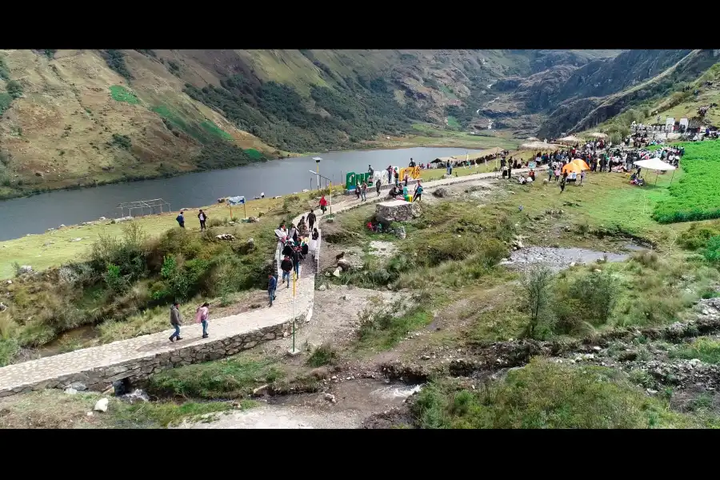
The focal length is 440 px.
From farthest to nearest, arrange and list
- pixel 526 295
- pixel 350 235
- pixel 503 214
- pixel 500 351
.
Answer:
pixel 503 214, pixel 350 235, pixel 526 295, pixel 500 351

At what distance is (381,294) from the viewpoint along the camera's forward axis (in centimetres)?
2000

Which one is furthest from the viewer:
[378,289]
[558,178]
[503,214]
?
[558,178]

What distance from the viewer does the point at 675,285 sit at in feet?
55.6

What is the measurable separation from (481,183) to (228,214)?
21.9 metres

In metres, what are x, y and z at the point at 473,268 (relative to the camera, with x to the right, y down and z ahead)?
(5.58, 1.40, 21.92)

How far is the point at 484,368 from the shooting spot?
13422mm

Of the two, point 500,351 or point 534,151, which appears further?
point 534,151

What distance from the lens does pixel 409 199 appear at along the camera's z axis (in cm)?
3078

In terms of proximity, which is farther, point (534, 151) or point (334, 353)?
point (534, 151)

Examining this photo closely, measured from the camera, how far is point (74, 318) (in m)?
20.6

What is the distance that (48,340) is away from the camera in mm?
19266

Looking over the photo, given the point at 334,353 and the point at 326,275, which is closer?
the point at 334,353

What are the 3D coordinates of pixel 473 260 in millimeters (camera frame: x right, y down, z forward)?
(5958, 1074, 23406)

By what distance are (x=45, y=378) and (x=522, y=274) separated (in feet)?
61.0

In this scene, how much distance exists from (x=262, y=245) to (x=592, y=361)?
16831 millimetres

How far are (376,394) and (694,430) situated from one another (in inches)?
395

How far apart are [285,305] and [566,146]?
165ft

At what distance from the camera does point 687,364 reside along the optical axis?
39.2 feet

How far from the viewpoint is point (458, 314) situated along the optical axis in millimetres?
16875

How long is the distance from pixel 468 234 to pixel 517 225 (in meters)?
4.49

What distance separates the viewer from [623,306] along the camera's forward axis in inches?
618

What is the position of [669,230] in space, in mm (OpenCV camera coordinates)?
(18383, -547, 26438)
